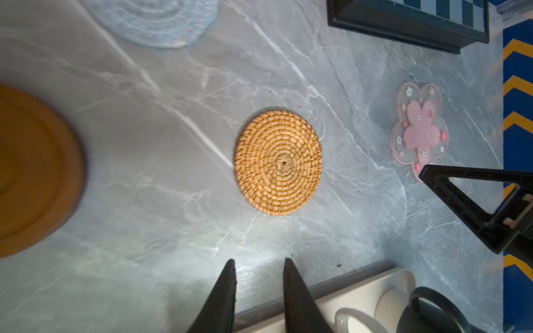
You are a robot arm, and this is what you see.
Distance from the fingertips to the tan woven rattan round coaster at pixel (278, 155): 12.5 cm.
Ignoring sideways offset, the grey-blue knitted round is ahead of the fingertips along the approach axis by 12.8 cm.
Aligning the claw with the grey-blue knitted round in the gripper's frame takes 8.3 cm to the left and 11.5 cm up.
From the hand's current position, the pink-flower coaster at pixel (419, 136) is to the right.
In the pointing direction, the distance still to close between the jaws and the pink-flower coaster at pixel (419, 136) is 22.5 cm.
